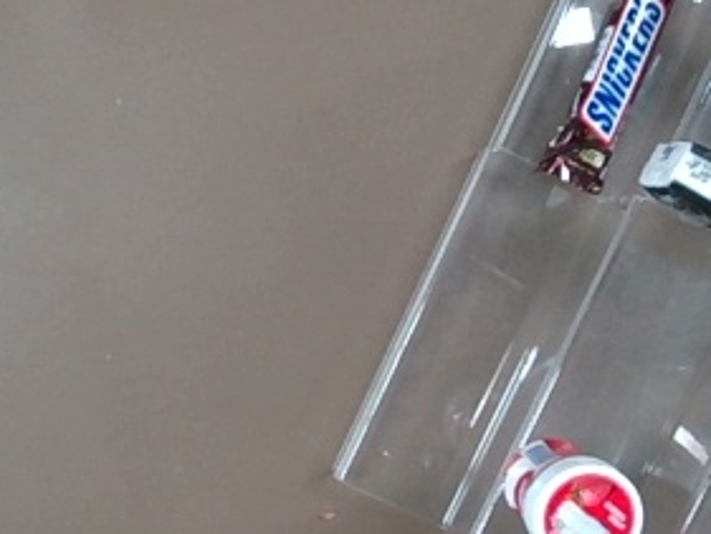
Operator: What's the range from the camera to the point at (307, 142)? Reply in plain English.
Robot: Looks like 61.8 cm.
Operator: Please tell me the depth of the point at (608, 31) as seen from the camera. Reply in plain English.
Robot: I'd say 53.6 cm.
Operator: Estimate depth: the point at (631, 274). Reply in plain English.
Robot: I'd estimate 61.4 cm.
